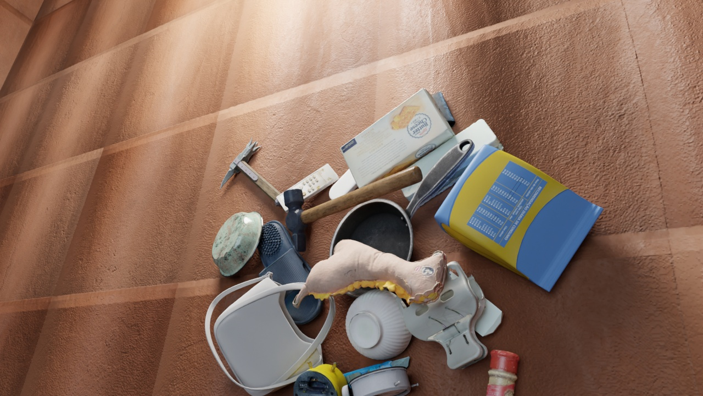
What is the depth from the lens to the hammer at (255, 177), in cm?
116.0
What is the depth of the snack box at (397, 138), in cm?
98.5
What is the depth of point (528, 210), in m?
0.76
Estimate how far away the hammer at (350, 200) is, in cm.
95.2
